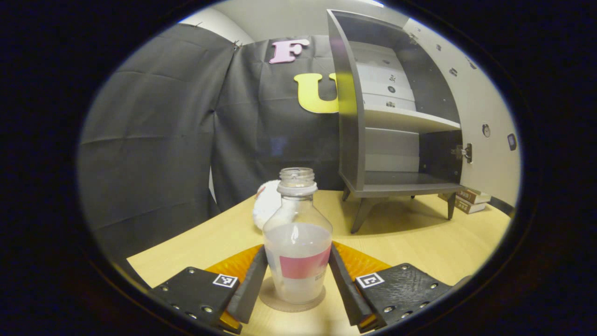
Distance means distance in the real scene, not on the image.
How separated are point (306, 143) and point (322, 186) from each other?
0.267 meters

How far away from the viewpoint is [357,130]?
0.284m

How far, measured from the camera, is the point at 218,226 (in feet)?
1.162

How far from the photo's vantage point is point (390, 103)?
489 mm

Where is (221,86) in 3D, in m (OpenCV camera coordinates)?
(-0.528, -0.659, 0.781)

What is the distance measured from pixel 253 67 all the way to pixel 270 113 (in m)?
0.472

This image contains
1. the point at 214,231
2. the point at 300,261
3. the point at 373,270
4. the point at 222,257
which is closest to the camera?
the point at 373,270

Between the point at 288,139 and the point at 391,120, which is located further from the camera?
the point at 288,139

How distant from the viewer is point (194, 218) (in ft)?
2.140

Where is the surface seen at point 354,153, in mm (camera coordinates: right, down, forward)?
(126, -42, 315)

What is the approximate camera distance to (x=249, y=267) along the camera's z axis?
0.091 meters

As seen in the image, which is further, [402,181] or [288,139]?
[288,139]

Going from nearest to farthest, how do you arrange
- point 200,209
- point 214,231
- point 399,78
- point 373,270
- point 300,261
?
1. point 373,270
2. point 300,261
3. point 214,231
4. point 399,78
5. point 200,209

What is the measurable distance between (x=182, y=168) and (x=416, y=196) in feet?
3.741

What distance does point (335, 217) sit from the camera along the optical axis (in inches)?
16.54

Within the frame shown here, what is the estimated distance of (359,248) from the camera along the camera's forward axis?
0.836ft

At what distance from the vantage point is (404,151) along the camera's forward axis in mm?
487

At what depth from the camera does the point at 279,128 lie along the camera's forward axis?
0.755 meters

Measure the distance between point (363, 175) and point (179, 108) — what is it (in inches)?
35.42

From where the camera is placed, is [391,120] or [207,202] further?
[207,202]

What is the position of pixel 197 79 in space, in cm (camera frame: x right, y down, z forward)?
(-62.1, -63.7, 59.4)

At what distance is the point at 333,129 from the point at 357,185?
1.669 ft

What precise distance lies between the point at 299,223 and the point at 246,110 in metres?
0.847
